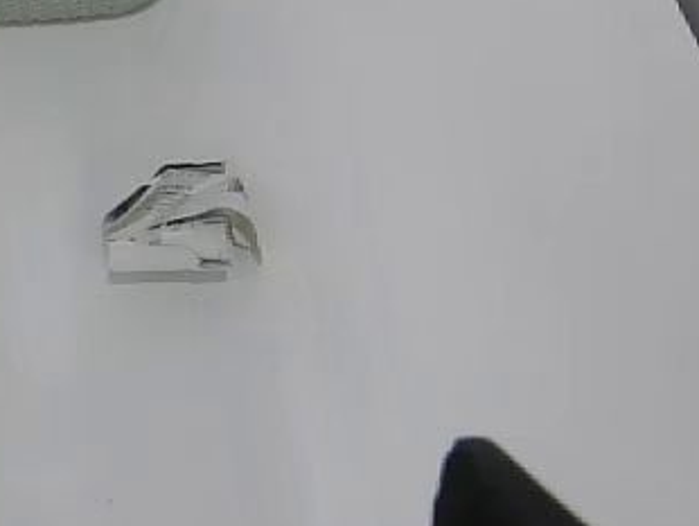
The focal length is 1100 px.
> what is distance of the waste paper at (x=183, y=226) to the camera
Roughly is fine.
43 centimetres
> Is the surface at (x=492, y=339) further away from the camera than the surface at (x=285, y=28)?
no
> Kindly provide the distance between the waste paper at (x=183, y=226) and the surface at (x=492, y=339). Roughly is fine.
12 centimetres
> Checking: how far is the surface at (x=116, y=132) from the surface at (x=301, y=416)? Roughly is fine.
16 centimetres
> Determine whether the surface at (x=116, y=132) or the surface at (x=616, y=443) is closer to the camera.
the surface at (x=616, y=443)
> distance the surface at (x=427, y=443) and the surface at (x=661, y=260)
Roughly is fine.
13 centimetres
> Of the surface at (x=661, y=260) and the surface at (x=427, y=443), which one is farther from the camera?
the surface at (x=661, y=260)
> How far does the surface at (x=285, y=28) sit from the surface at (x=616, y=443)? Roughly is fine.
24 centimetres
